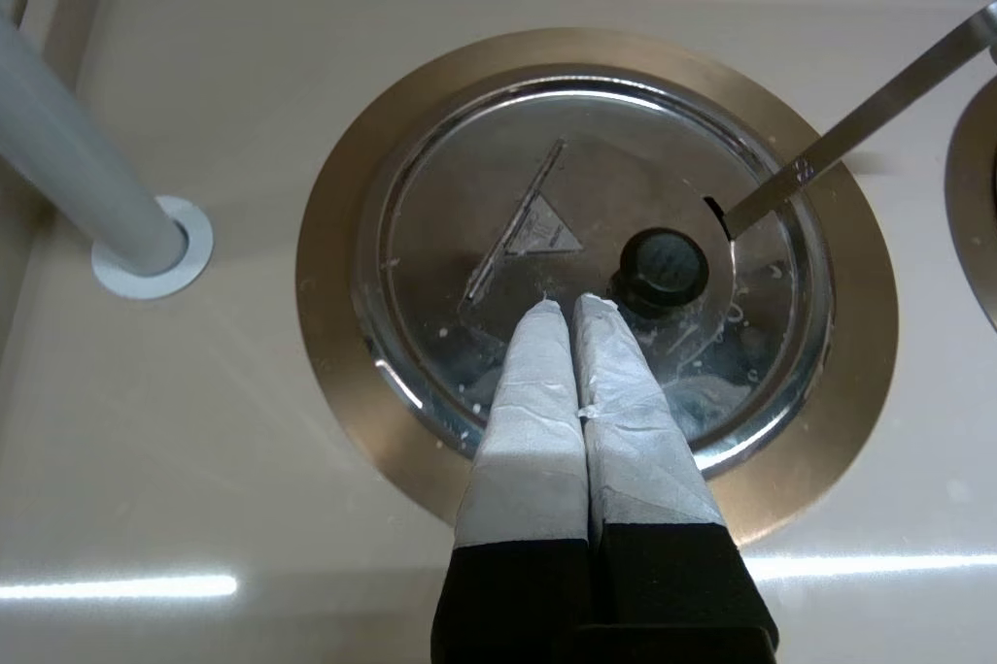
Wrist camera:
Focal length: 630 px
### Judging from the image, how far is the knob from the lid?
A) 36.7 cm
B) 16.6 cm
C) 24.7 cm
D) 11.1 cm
D

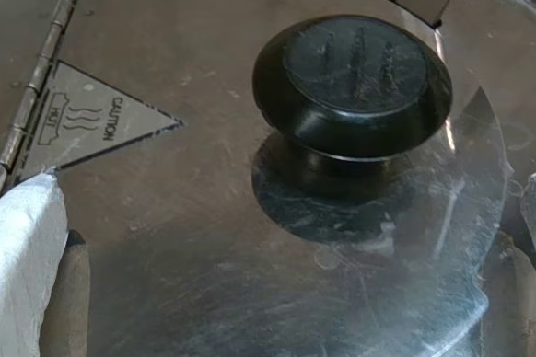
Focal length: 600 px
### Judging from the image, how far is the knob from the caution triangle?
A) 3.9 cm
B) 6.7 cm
B

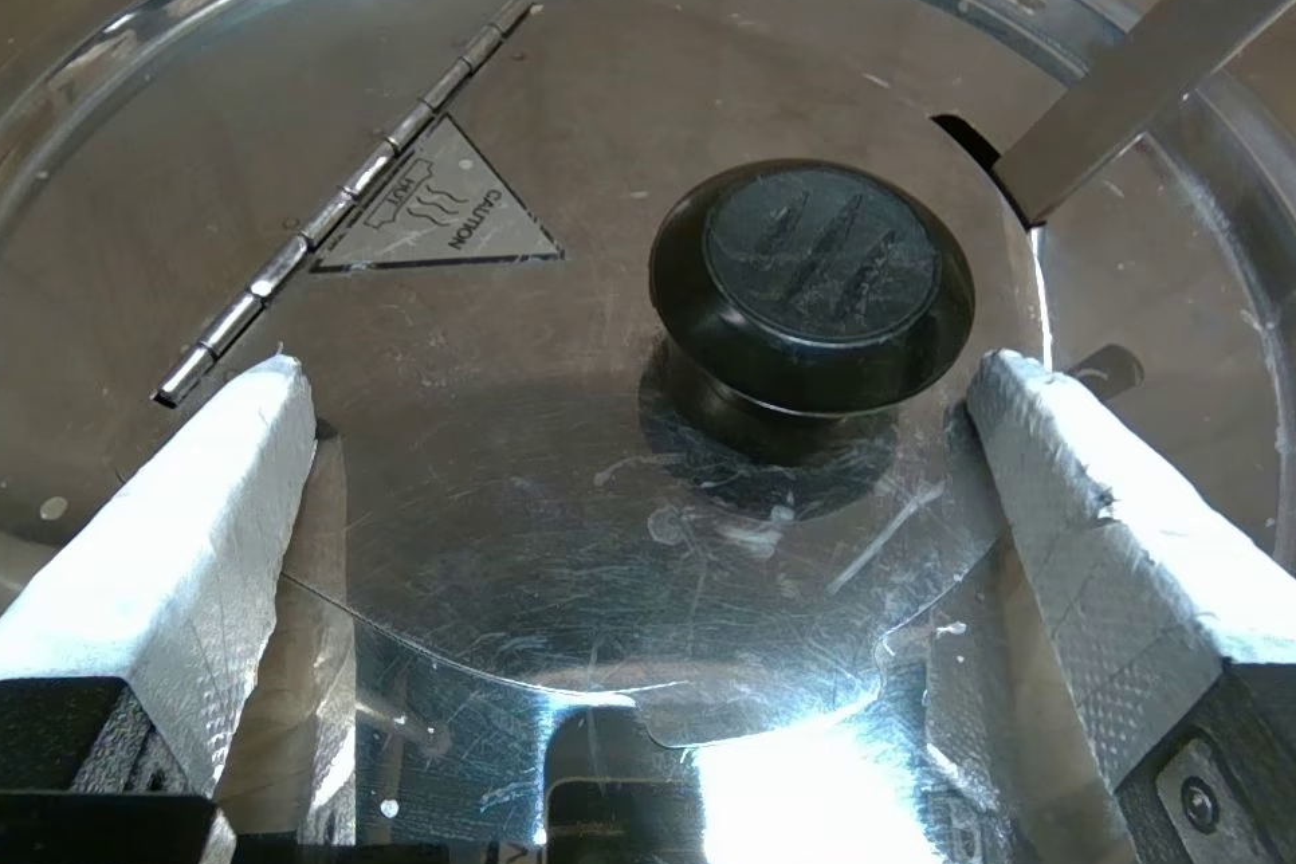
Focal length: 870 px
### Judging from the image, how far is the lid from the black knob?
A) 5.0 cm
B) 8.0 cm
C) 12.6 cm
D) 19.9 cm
A

